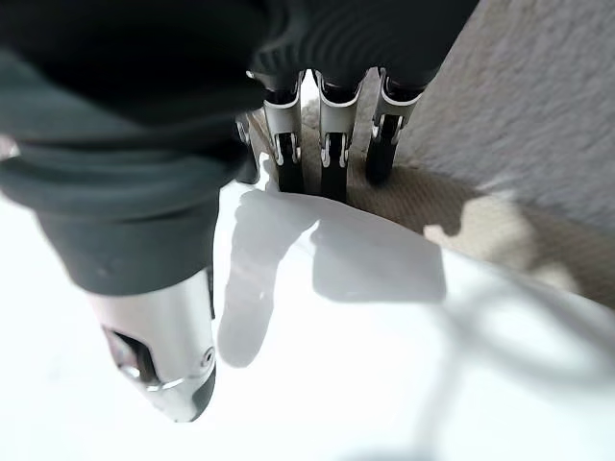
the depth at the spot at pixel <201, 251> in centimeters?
6.9cm.
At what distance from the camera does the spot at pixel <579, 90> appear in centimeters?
12.4cm.
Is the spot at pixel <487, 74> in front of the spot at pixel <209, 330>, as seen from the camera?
Nope.
